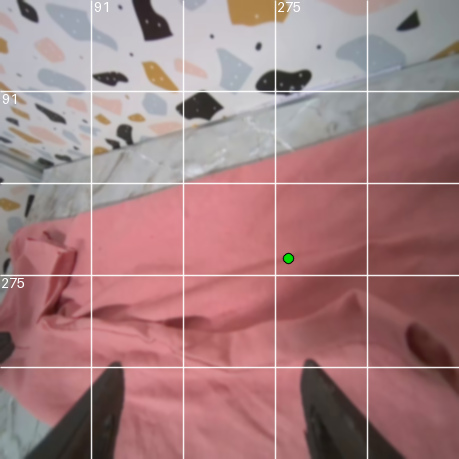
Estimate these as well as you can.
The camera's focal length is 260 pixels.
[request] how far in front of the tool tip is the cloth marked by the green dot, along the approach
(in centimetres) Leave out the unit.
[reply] 8.5
